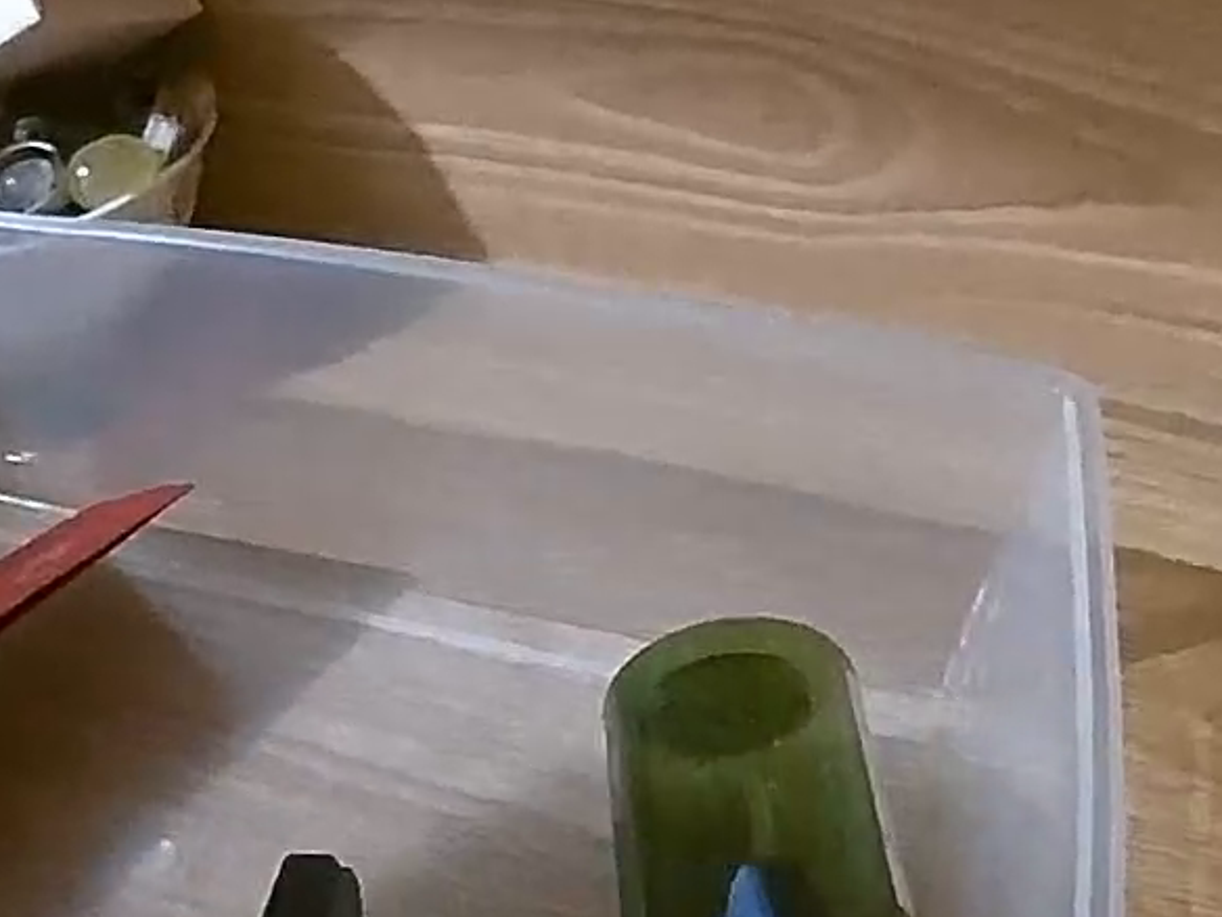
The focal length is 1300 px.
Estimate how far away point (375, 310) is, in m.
0.22
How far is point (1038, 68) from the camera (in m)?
0.26
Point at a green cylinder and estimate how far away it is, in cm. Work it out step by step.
Position in the image: (737, 744)
Edges: (615, 846), (875, 791)
Apparent size = √((875 − 615)² + (846 − 791)²) = 266 px
True size ≈ 3.8 cm
Distance from the camera = focal length × true size / apparent size = 1300 × 3.8 / 266 = 18.6 cm
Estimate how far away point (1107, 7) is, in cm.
24.1
